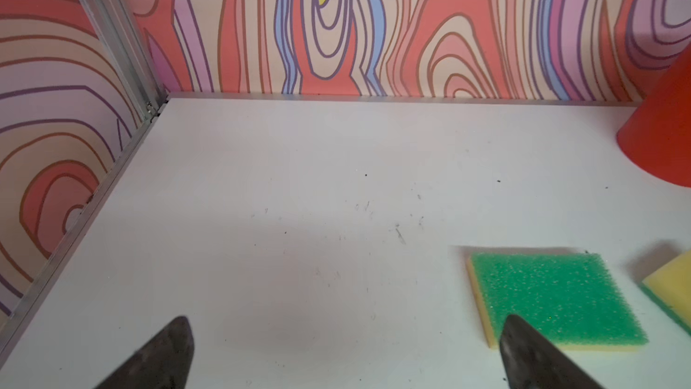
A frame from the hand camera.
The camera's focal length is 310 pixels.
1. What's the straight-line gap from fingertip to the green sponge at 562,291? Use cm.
24.4 cm
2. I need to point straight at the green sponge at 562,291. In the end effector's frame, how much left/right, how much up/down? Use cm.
17.8 cm right; 11.8 cm down
